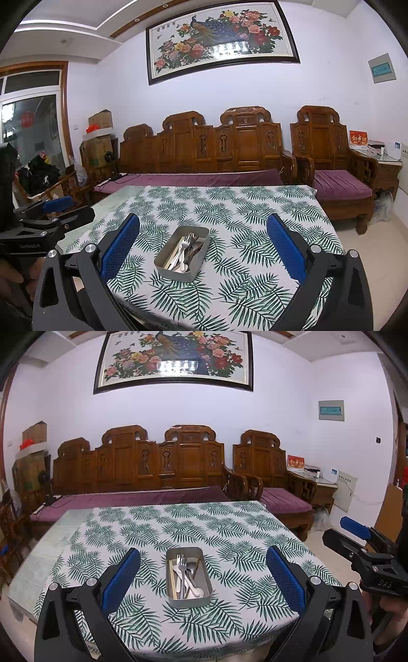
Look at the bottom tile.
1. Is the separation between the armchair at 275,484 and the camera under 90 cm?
no
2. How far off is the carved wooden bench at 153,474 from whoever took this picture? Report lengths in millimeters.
Looks like 1511 mm.
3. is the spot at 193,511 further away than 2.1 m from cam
no
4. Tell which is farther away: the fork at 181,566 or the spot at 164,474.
The spot at 164,474 is more distant.
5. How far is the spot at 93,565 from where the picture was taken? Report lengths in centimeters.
Roughly 45.3 cm from the viewpoint.
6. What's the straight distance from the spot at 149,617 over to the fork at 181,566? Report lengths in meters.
Around 0.196 m, point to point.
